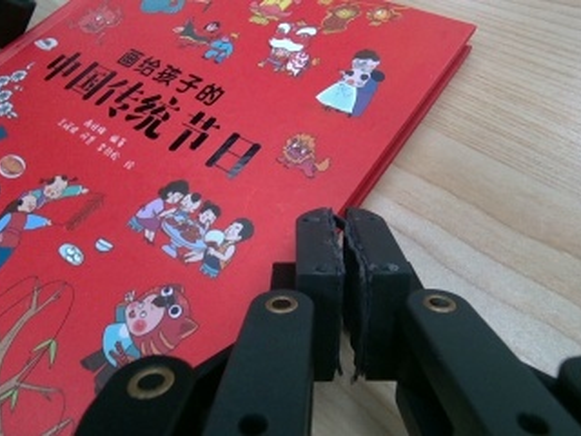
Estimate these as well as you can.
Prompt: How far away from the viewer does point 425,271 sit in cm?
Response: Approximately 10.8 cm.

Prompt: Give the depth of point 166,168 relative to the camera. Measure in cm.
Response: It's roughly 11.8 cm from the lens.

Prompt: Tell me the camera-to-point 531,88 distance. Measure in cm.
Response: Approximately 13.4 cm.

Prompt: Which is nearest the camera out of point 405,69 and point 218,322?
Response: Point 218,322, it seems.

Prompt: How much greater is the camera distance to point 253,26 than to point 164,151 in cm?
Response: 3.6 cm more distance.

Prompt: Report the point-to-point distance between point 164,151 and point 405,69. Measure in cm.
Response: Estimated: 8.2 cm.

